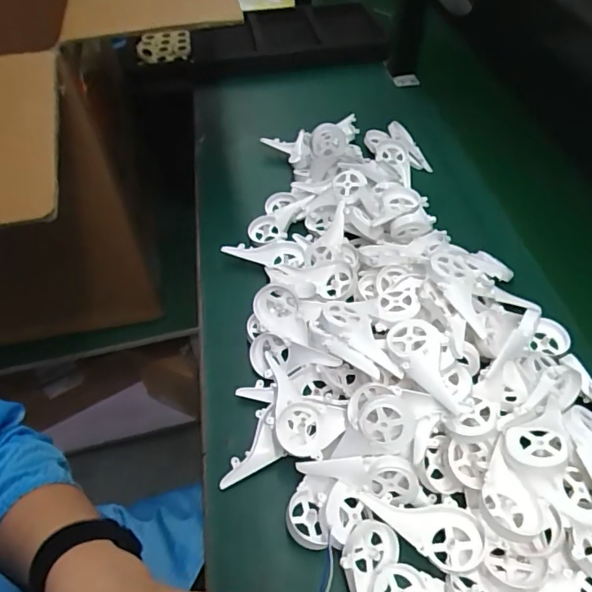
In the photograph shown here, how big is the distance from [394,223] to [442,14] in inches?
29.04

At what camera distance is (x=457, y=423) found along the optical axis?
395mm

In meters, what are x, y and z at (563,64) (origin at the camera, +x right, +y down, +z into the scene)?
(0.649, -0.563, 1.215)

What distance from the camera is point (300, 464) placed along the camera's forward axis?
1.348 ft

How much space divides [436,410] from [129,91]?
0.868 meters

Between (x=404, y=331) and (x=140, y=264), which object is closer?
(x=404, y=331)

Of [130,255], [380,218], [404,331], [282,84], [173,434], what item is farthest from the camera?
[173,434]

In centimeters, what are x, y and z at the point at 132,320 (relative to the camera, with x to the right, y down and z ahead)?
(-27.2, 4.0, 83.3)

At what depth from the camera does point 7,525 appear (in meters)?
0.354

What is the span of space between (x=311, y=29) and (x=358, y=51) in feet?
0.451

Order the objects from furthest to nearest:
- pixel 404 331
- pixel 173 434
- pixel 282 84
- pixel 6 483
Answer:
pixel 173 434, pixel 282 84, pixel 404 331, pixel 6 483

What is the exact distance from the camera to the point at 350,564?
13.97 inches

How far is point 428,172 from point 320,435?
0.435m

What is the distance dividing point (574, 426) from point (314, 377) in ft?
0.731

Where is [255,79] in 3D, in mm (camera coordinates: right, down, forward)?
(-74, -401, 927)

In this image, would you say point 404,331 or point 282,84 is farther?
point 282,84

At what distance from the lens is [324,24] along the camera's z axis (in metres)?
1.009

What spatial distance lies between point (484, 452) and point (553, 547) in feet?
0.263

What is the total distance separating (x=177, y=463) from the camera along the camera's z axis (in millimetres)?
1176

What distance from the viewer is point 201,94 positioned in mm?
950

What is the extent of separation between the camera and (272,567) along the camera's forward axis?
1.263ft

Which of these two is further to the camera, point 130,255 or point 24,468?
point 130,255

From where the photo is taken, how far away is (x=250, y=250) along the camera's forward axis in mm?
588
